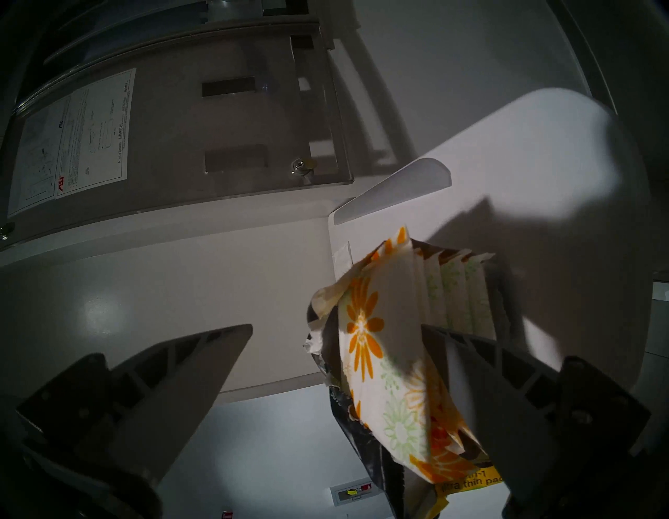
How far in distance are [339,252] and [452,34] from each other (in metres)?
0.55

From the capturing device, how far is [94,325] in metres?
0.60

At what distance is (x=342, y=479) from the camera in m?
2.40

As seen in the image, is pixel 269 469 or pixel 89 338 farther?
pixel 269 469

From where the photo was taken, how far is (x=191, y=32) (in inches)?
13.02

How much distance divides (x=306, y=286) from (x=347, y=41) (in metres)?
0.57

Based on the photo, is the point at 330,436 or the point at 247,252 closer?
the point at 247,252

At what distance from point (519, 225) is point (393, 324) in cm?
8.7

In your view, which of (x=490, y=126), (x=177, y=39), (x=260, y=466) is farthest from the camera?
(x=260, y=466)

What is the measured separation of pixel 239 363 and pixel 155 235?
15.71 inches

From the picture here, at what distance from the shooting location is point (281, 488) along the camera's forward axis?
90.20 inches

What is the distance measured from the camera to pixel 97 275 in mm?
598

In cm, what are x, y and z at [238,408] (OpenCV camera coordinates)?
(-86.9, 135.3, 218.2)

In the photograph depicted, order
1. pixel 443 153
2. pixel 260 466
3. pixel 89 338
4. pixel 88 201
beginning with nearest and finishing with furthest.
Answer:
pixel 443 153 < pixel 88 201 < pixel 89 338 < pixel 260 466

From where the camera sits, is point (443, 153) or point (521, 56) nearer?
point (443, 153)

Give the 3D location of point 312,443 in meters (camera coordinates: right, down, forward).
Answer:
(-0.212, 1.784, 2.313)

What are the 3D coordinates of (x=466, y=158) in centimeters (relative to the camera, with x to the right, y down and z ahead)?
(8.5, -6.5, 15.4)

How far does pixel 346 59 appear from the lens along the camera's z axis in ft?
1.41

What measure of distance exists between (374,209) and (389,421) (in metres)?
0.26

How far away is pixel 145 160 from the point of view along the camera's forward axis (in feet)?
1.04

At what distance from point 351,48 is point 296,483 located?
10.921ft

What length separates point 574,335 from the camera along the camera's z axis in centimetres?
9.6

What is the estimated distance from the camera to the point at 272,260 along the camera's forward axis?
68.3cm
